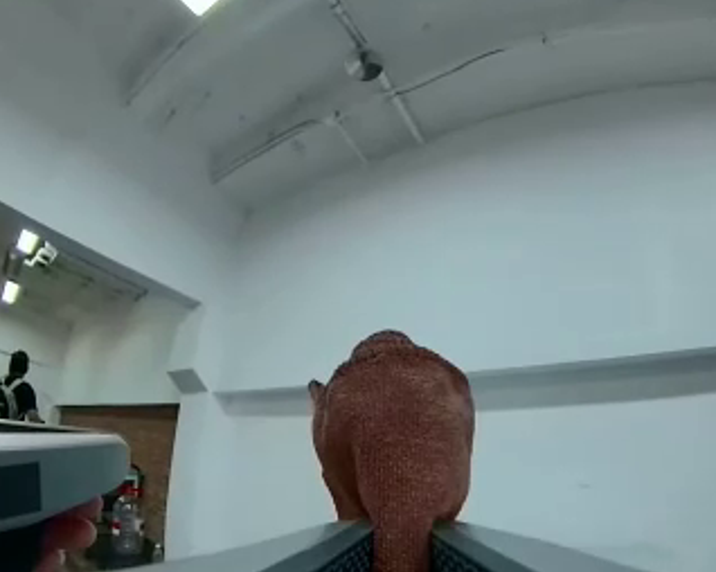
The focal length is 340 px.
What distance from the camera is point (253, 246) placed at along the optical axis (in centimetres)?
271.7

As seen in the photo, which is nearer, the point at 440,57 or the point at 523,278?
the point at 523,278

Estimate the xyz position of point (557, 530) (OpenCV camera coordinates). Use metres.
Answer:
(0.760, 0.929, 0.948)

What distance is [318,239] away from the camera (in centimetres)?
230.3

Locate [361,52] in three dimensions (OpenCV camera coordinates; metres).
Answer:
(-0.014, -1.172, 1.614)

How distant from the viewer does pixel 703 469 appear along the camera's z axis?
75.0 centimetres

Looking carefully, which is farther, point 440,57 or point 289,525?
point 440,57

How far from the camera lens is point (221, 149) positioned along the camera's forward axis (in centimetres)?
272.3

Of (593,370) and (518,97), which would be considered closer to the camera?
(593,370)

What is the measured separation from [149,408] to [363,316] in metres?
2.49

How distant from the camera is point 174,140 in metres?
2.53

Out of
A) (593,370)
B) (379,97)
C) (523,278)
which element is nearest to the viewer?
(593,370)

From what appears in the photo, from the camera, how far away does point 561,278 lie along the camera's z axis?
51.97 inches

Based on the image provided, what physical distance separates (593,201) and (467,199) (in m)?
0.65

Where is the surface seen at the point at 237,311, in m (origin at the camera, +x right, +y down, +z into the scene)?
(-0.875, 0.169, 2.453)

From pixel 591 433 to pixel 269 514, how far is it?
1801mm

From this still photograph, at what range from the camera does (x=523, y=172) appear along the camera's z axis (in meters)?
1.68

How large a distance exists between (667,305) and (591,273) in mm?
345

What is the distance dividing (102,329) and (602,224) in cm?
562.4

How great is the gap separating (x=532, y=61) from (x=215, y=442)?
9.915 feet

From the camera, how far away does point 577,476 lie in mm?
1013

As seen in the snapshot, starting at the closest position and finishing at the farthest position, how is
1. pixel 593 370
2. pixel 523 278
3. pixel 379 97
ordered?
pixel 593 370 < pixel 523 278 < pixel 379 97

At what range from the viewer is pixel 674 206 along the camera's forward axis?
1.17 metres
